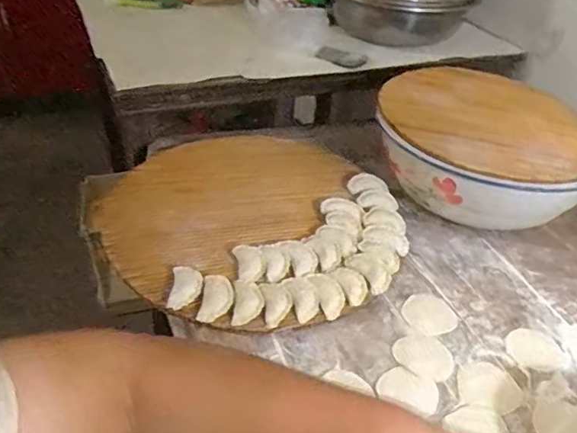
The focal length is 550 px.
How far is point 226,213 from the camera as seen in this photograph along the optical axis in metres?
0.826

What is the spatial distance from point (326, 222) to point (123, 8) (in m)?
0.817

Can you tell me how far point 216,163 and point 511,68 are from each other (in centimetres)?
73.0

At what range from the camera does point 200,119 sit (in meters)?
1.022

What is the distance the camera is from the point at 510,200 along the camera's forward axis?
0.780 metres

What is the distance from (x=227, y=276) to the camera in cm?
71.1

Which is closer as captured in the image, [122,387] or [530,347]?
[122,387]

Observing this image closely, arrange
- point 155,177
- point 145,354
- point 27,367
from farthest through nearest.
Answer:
1. point 155,177
2. point 145,354
3. point 27,367

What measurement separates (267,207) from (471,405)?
40.3cm

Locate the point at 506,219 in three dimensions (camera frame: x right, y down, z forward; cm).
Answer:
(33.2, 0.4, 83.0)

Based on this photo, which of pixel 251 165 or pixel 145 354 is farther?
pixel 251 165

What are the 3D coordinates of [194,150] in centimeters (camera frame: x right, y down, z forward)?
(-16.0, -11.2, 93.1)

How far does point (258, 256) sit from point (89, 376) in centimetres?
40.5

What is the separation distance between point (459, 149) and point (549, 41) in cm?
54.5

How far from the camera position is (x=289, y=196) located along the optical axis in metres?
0.883

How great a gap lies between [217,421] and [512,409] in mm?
394

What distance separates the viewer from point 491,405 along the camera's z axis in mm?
614

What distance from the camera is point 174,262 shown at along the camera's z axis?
0.735 meters

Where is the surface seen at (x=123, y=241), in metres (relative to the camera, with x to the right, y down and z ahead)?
(-0.231, 0.035, 0.765)

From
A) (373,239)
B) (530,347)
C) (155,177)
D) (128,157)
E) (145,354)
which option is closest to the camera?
(145,354)

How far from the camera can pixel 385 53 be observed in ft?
3.958

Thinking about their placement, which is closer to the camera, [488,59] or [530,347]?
[530,347]

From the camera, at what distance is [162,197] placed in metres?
0.840
